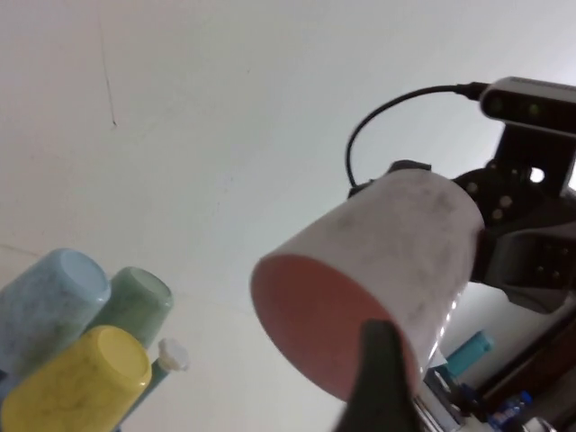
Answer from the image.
estimated depth of pixel column 46, row 355	0.410 m
pixel column 284, row 229 depth from viewpoint	0.867 m
more remote of pixel column 188, row 185 and pixel column 570, row 70	pixel column 570, row 70
true distance pixel column 46, row 355 to pixel column 216, row 350	0.456 m
distance camera to pixel column 541, row 132	0.304 m
pixel column 226, row 219 camera distance	0.790 m
true distance pixel column 541, row 132 to pixel column 226, row 219	0.538 m
